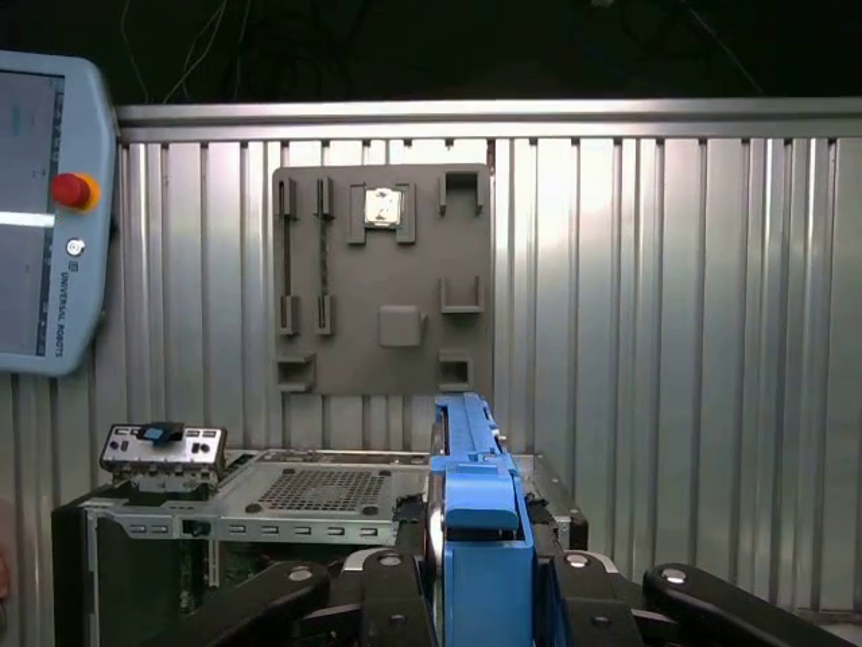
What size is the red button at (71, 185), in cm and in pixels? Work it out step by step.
Real size ≈ 3.0 cm
Edges: (71, 173), (71, 206)
Size in the image = 206 - 173 = 33 px
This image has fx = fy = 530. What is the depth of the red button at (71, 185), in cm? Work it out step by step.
Distance from the camera = focal length · real size / size in the image = 530 · 3.0 / 33 = 48.2 cm
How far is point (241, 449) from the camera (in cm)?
52.6
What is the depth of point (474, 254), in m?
0.504
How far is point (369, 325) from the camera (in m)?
0.510
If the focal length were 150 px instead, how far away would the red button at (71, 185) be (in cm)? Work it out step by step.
Distance from the camera = focal length · real size / size in the image = 150 · 3.0 / 33 = 13.6 cm
